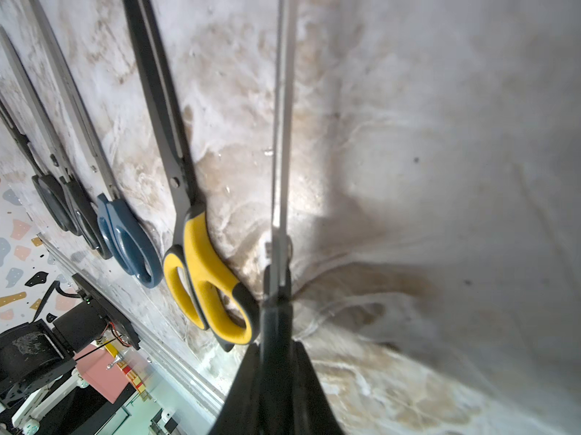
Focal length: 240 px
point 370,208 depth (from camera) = 2.7 in.
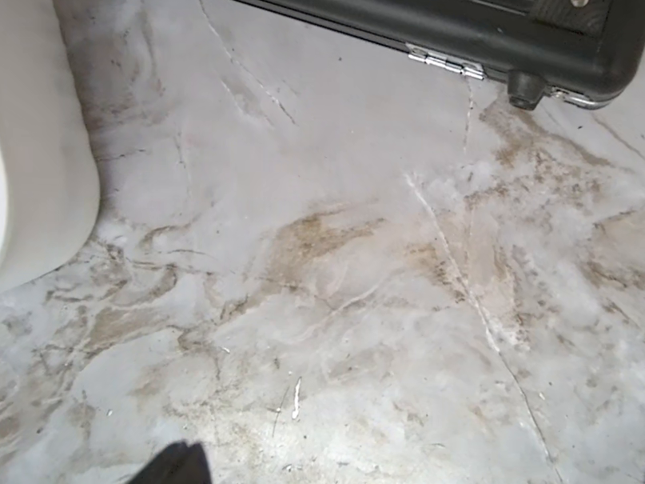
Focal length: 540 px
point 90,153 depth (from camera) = 12.6 in.
